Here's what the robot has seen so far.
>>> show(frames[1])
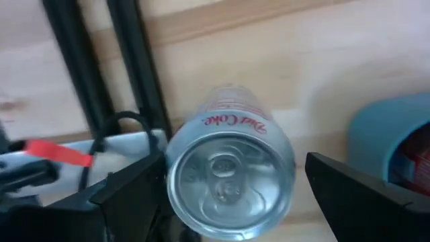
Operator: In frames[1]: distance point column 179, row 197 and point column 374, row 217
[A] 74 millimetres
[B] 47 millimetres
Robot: [A] 74 millimetres
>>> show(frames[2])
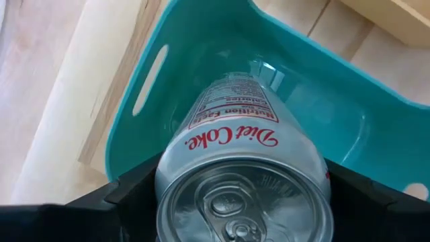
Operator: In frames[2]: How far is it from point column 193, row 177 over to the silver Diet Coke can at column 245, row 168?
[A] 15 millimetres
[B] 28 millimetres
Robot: [A] 15 millimetres
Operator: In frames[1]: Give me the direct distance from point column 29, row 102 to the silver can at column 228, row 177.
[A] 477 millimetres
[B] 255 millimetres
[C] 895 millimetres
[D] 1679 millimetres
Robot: [B] 255 millimetres
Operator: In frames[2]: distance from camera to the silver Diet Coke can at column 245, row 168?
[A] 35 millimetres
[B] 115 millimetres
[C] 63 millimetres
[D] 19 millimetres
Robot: [C] 63 millimetres
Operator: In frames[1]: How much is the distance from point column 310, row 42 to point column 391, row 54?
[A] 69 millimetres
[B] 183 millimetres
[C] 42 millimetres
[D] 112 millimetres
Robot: [A] 69 millimetres
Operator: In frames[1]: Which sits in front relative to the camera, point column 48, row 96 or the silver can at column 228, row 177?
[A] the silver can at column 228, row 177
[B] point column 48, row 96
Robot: [A] the silver can at column 228, row 177
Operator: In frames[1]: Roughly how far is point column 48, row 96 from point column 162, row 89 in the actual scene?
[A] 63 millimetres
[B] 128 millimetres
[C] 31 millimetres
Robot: [B] 128 millimetres
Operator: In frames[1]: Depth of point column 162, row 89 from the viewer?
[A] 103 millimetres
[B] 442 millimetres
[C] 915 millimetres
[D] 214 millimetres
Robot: [D] 214 millimetres
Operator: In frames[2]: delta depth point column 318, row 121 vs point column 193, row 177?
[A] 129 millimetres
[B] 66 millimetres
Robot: [A] 129 millimetres
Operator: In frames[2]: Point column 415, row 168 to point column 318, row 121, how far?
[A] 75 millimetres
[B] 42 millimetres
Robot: [A] 75 millimetres
